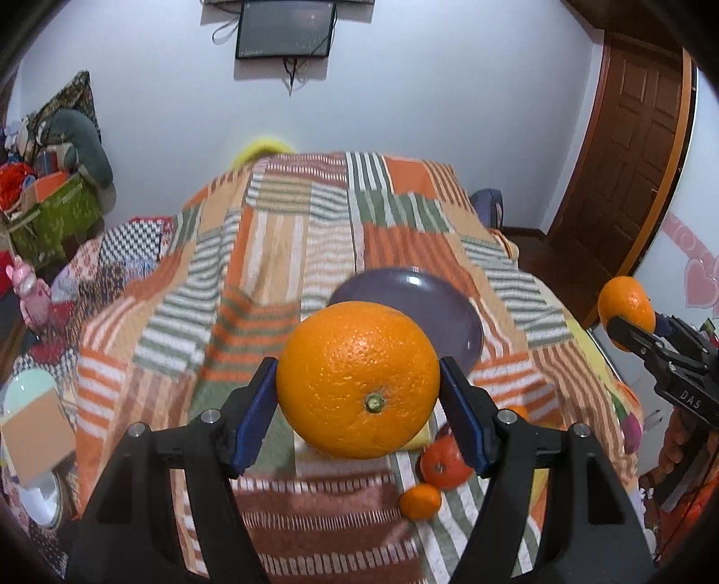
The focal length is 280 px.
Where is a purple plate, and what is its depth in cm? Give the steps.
Position in the image: (418, 306)
Opposite edges: (353, 275), (483, 341)
Span in the image = sqrt((483 - 353)^2 + (341 - 275)^2) = 146 px
Physical span ≈ 18.7 cm
Distance from the camera = focal length * physical span / span in the image = 280 * 18.7 / 146 = 35.9 cm
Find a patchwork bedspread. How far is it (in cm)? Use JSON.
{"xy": [279, 252], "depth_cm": 41.2}
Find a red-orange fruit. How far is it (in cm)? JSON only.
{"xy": [443, 463], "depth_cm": 18.0}
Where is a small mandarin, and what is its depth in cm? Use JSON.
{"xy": [420, 501], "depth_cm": 16.4}
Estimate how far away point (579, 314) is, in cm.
134.8
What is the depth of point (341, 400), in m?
0.088
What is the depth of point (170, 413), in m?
0.200
